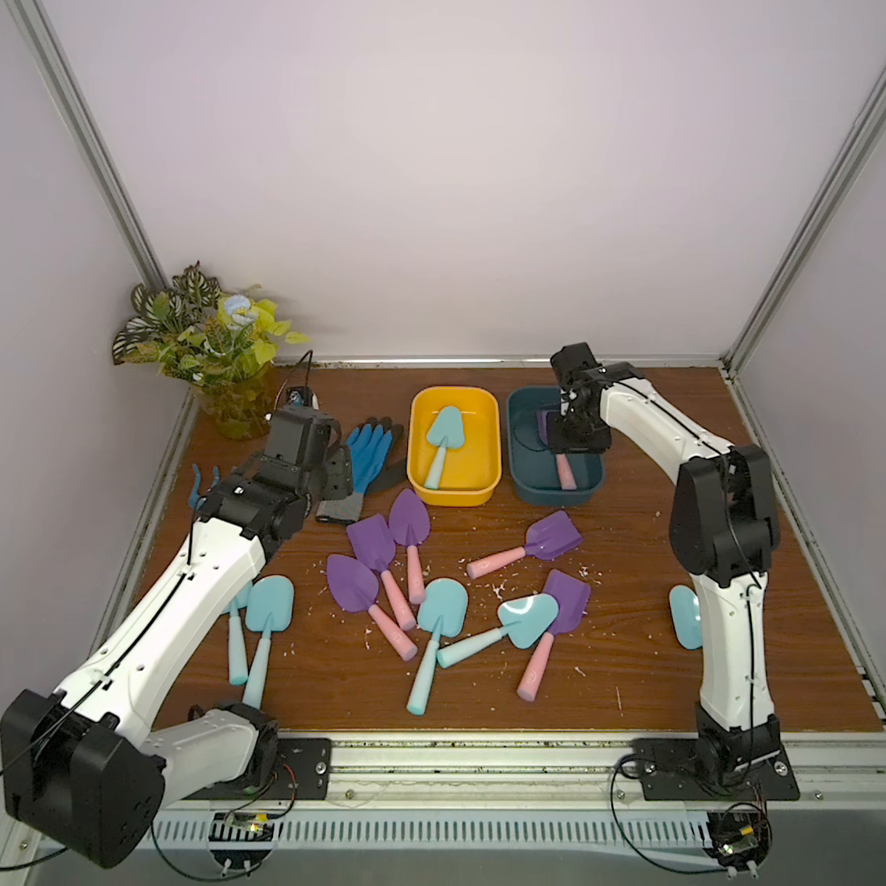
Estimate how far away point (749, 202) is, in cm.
99.3
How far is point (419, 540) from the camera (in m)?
0.964
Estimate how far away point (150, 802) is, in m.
0.437
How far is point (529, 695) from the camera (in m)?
0.783
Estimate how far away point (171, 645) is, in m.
0.443
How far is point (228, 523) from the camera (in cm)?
52.3
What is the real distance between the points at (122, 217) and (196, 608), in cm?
77.7
